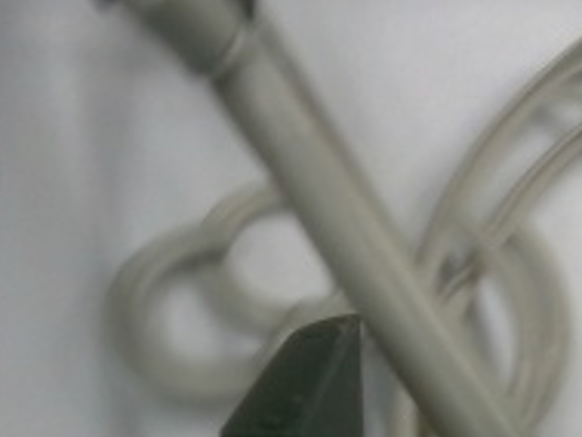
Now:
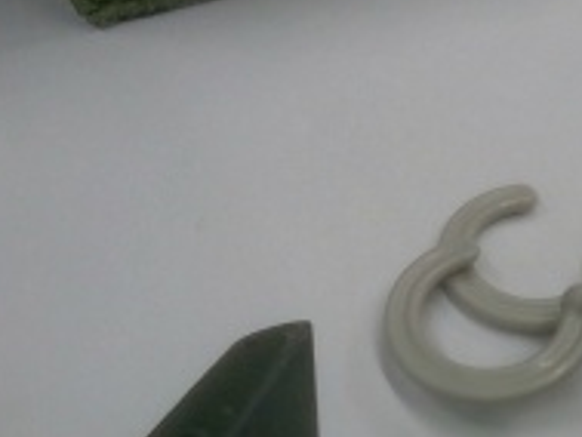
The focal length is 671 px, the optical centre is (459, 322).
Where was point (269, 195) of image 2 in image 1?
[39, 127]
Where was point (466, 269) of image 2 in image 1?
[215, 256]
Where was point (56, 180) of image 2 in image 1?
out of view
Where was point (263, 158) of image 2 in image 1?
[47, 86]
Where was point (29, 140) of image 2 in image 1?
out of view
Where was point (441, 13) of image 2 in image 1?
out of view
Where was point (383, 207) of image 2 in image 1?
[158, 171]
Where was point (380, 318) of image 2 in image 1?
[110, 285]
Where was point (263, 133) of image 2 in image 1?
[57, 59]
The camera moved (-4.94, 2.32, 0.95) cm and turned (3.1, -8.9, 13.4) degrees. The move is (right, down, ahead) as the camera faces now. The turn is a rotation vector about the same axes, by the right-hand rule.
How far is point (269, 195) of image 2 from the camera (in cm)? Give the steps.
Same point in image 1: (39, 127)
Lens distortion: small
Without the rotation = (39, 127) rotated by (-3.1, 8.9, -13.4) degrees = (149, 261)
Parallax in x = 149 - 269 = -120 px
Pixels from centre = 149 - 459 = -310 px
Depth = (focal length · move right - pixels from centre · move ahead) / parallax = (671 · (-4.94) - (-310) · 0.95) / (-120) = (-3314.74 - (-294.5)) / (-120) = -3020.24 / (-120) = 25.2 cm
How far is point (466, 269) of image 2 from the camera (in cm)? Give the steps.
Same point in image 1: (215, 256)
Lens distortion: small
Without the rotation = (215, 256) rotated by (-3.1, 8.9, -13.4) degrees = (323, 338)
Parallax in x = 323 - 466 = -143 px
Pixels from centre = 323 - 459 = -136 px
Depth = (focal length · move right - pixels from centre · move ahead) / parallax = (671 · (-4.94) - (-136) · 0.95) / (-143) = (-3314.74 - (-129.2)) / (-143) = -3185.54 / (-143) = 22.3 cm
